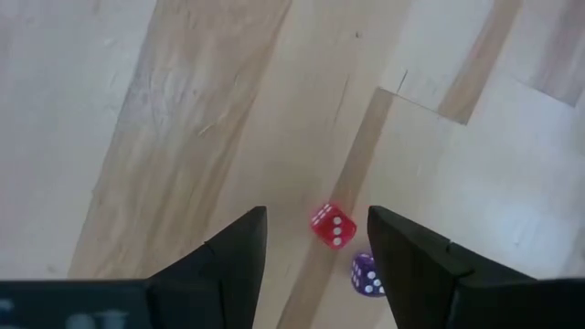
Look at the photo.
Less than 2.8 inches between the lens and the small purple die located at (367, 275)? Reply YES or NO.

NO

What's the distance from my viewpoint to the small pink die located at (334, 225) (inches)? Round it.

It's roughly 5 inches from the lens.

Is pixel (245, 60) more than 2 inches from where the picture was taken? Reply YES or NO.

YES

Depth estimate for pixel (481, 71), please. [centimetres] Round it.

It's about 12 centimetres away.

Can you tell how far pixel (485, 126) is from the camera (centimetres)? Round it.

Estimated at 13 centimetres.

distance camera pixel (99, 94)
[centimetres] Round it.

Somewhere near 11 centimetres.

